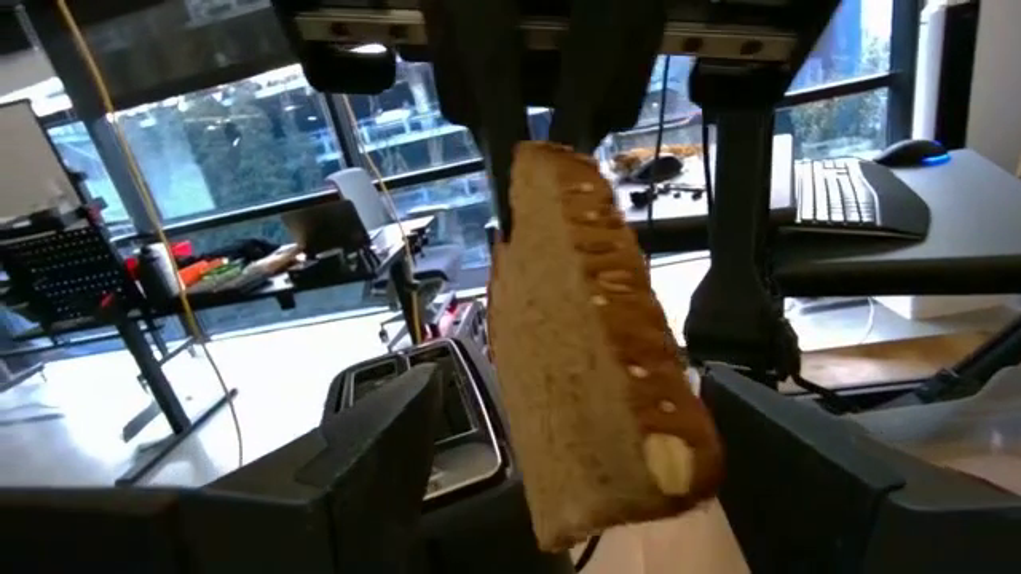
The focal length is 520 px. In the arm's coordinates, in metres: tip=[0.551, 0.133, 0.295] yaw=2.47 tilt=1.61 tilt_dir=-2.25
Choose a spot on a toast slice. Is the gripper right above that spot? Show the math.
Toast slice: at (614, 440)
Where the gripper would land: (563, 382)
Error right in the picture ~ 0.007 m
Error up in the picture ~ -0.026 m
Picture right, in the arm's axes = (cos(yaw), sin(yaw)) = (cos(2.47), sin(2.47)) = (-0.783, 0.622)
Picture up, in the arm's axes = (-sin(yaw), cos(yaw)) = (-0.622, -0.783)
Move = error right * picture right + error up * picture up = 0.007 * (-0.783, 0.622) + (-0.026) * (-0.622, -0.783) = (0.011, 0.025) m
Target = tip + move = (0.551, 0.133) + (0.011, 0.025) = (0.562, 0.158) m
Length of the move = sqrt(0.011**2 + 0.025**2) = 0.027 m
Lined up (within 0.02 m)? 0.027 >= 0.02, so no
